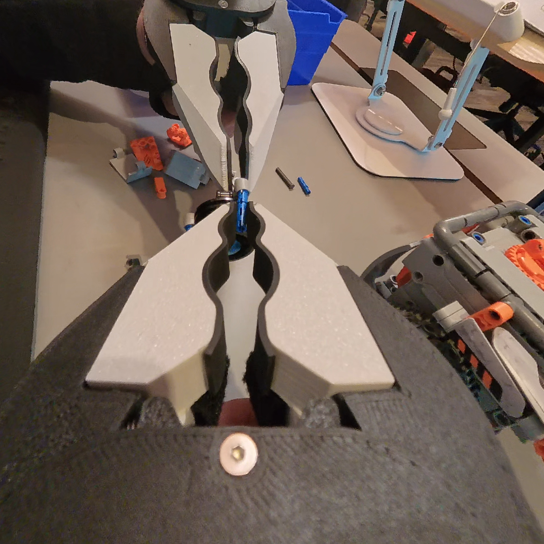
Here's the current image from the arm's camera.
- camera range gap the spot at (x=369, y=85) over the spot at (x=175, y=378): 47.6 centimetres.
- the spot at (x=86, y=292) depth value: 21.0 centimetres.
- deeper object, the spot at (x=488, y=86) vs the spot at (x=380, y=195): The spot at (x=488, y=86).
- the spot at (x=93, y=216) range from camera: 24.3 centimetres.
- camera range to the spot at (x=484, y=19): 27.7 centimetres.
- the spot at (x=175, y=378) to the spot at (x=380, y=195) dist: 35.2 centimetres.
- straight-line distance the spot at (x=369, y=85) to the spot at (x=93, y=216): 52.0 centimetres.
